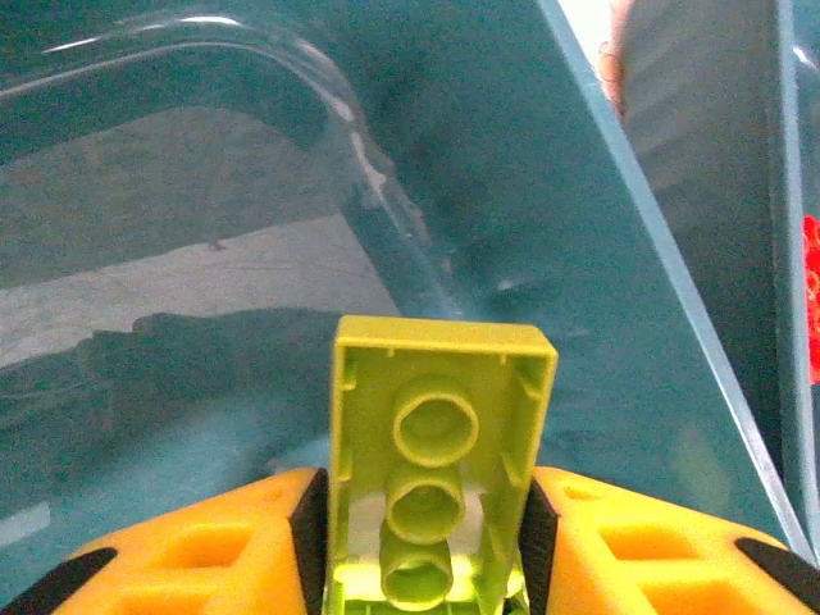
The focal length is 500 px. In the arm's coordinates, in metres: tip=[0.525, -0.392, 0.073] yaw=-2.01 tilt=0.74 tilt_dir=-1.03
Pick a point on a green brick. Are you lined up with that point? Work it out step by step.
Green brick: pixel (442, 423)
Spot straight below the gripper: (423, 490)
Error right in the image ≈ -0.004 m
Error up in the image ≈ 0.014 m
Image right, in the arm's axes = (cos(yaw), sin(yaw)) = (cos(-2.01), sin(-2.01)) = (-0.425, -0.905)
Image up, in the arm's axes = (-sin(yaw), cos(yaw)) = (0.905, -0.425)
Move = error right · image right + error up · image up = -0.004 · (-0.425, -0.905) + 0.014 · (0.905, -0.425) = (0.014, -0.002) m
New position = tip + move = (0.525, -0.392) + (0.014, -0.002) = (0.539, -0.394) m
Distance to move = √(0.014² + (-0.002)²) = 0.014 m
Lined up (within 0.02 m)? 0.014 < 0.02, so yes
